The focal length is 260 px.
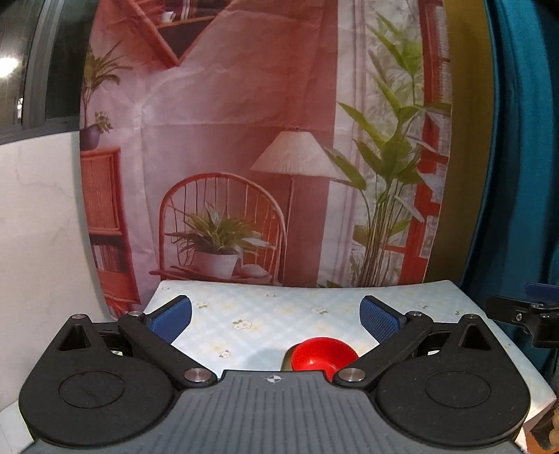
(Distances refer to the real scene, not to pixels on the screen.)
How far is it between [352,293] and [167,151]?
2.291ft

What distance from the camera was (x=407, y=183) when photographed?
71.9 cm

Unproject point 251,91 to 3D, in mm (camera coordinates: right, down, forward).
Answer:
(-64, -403, 649)

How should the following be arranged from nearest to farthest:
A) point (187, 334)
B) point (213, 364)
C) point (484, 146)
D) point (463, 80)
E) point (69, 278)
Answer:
point (213, 364) → point (187, 334) → point (463, 80) → point (484, 146) → point (69, 278)

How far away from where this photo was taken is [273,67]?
0.622m

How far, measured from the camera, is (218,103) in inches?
26.12

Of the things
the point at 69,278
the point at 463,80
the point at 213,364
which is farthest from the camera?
the point at 69,278

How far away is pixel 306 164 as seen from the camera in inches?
28.22

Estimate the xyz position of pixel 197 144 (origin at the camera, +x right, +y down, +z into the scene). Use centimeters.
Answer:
(-22.4, -26.8, 70.6)

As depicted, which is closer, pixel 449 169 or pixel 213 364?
pixel 213 364

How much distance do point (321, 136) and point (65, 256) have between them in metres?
1.081

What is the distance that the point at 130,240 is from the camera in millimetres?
819

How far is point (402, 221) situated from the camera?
0.761m

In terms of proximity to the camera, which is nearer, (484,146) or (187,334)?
(187,334)

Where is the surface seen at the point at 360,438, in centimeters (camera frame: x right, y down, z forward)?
(1.7, 4.0, 3.8)

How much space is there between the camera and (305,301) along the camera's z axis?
704 millimetres

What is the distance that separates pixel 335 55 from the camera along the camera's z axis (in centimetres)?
59.9

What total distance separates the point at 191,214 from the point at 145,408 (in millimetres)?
781

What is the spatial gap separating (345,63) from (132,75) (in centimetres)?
65.6

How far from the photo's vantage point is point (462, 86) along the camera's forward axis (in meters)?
0.606

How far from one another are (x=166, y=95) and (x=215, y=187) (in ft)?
1.088

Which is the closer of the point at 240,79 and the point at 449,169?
the point at 240,79

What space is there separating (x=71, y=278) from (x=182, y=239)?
23.85 inches
